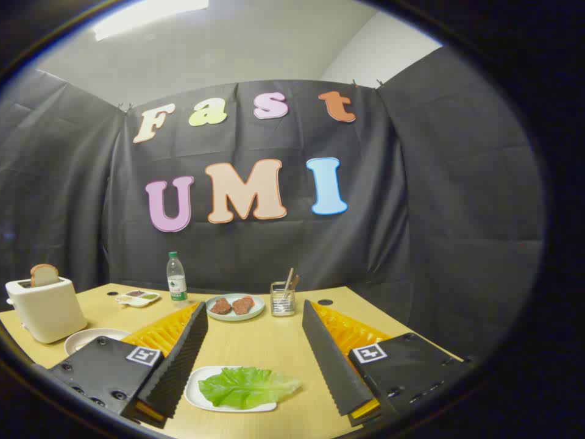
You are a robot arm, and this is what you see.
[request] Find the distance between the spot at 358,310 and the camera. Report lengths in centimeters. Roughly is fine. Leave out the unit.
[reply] 57
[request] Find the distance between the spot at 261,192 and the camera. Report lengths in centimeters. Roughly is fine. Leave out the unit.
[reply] 96
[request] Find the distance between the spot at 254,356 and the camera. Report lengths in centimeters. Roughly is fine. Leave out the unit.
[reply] 34
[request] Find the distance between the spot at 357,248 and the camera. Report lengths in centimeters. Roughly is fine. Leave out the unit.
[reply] 88
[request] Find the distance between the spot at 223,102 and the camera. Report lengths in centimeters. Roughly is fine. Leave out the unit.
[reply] 99
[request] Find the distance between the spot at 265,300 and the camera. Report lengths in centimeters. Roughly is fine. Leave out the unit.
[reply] 71
